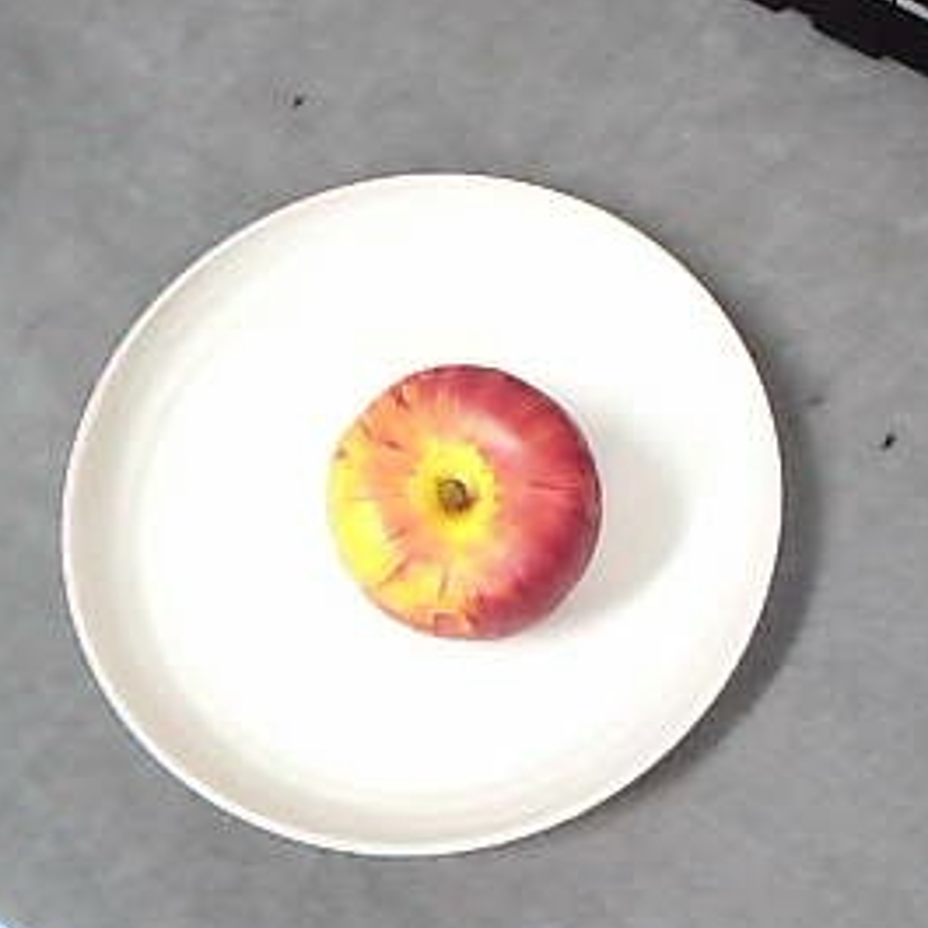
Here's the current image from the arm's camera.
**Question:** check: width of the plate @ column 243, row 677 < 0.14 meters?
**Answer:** no

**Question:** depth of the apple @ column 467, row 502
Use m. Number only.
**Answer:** 0.399

